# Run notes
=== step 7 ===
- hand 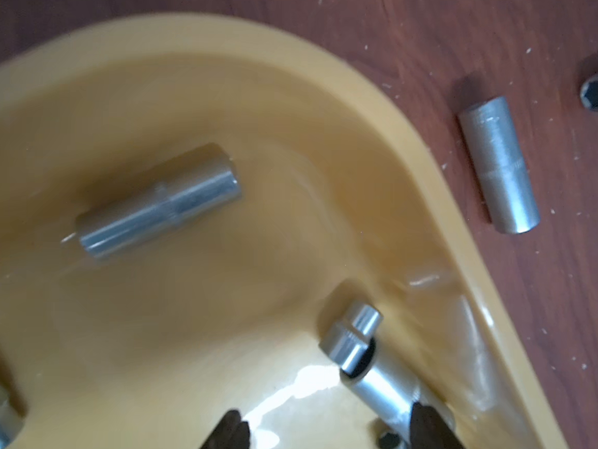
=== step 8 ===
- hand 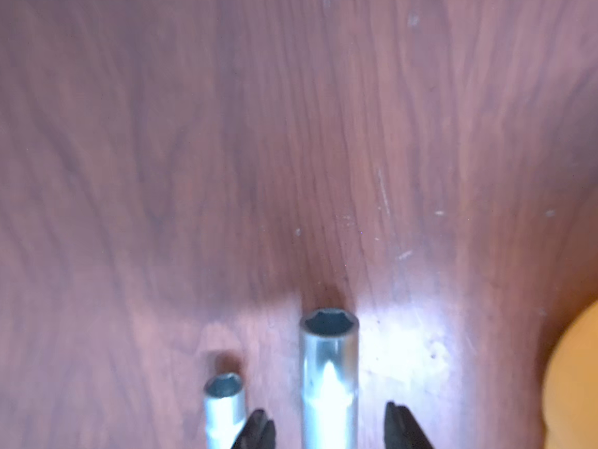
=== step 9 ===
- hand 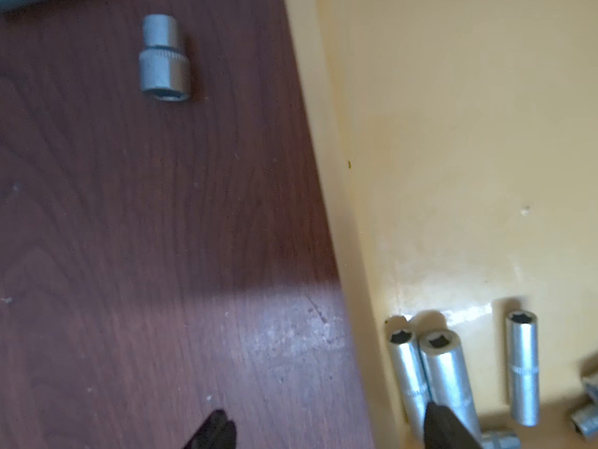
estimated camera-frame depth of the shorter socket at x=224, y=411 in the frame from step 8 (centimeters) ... 12.2
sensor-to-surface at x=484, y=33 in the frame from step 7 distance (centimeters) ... 13.0
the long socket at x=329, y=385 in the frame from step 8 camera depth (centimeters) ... 11.1
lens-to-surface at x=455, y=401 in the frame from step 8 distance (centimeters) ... 12.7
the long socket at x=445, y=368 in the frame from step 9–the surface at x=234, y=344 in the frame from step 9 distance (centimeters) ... 8.7
